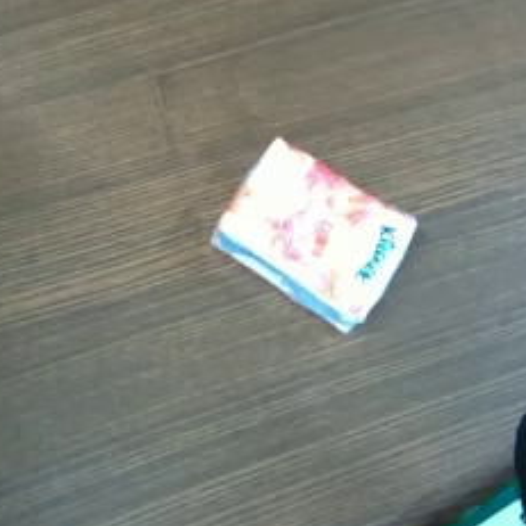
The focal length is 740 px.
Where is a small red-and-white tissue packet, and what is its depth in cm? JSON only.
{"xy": [308, 228], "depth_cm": 31.6}
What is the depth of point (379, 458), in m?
0.310
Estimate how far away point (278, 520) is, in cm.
29.9
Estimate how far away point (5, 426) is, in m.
0.304
